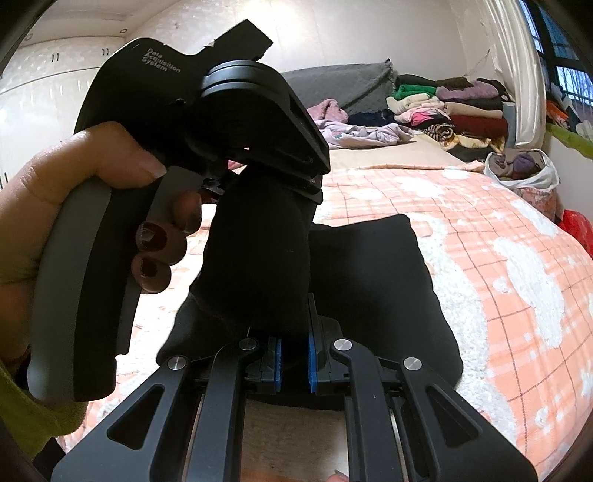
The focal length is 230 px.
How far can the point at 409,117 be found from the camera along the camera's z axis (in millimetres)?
1251

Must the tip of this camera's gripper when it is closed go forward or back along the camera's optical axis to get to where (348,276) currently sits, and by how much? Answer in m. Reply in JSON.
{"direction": "forward", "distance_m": 0.083}

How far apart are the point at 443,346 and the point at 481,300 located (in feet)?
0.266

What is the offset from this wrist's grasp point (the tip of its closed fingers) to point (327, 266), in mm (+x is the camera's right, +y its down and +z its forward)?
(32, -13, 101)

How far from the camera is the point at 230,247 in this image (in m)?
0.090

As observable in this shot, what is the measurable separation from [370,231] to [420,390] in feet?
0.729

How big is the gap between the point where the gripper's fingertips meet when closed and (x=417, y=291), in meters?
0.116

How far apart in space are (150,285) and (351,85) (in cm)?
210.4

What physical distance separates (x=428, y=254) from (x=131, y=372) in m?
0.358

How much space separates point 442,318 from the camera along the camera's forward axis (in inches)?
5.69

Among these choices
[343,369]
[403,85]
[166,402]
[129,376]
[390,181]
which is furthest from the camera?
[403,85]

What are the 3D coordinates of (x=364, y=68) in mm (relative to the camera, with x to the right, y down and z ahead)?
(617, -1545, 1504)

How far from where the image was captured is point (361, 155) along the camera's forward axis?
0.747 meters

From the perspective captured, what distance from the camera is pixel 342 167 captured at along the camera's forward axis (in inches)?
25.12

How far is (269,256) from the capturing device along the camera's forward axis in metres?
0.094

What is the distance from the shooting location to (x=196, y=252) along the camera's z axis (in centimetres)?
34.3

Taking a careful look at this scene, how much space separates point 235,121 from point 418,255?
0.211 metres

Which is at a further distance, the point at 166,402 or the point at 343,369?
the point at 343,369

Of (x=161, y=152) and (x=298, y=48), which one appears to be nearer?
(x=161, y=152)

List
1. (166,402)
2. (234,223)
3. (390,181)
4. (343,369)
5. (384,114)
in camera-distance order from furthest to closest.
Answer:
(384,114)
(390,181)
(234,223)
(343,369)
(166,402)

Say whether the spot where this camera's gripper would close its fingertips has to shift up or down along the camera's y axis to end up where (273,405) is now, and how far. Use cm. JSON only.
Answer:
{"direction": "down", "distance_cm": 8.0}

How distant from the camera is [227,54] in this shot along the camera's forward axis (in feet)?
0.221

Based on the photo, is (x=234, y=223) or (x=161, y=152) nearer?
(x=161, y=152)

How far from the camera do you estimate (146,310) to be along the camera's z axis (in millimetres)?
243

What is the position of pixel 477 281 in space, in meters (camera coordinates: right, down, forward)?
(0.192, 0.040, 0.180)

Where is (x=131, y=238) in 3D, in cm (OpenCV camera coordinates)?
(-5.6, -0.2, 6.3)

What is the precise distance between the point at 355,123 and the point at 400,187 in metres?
1.407
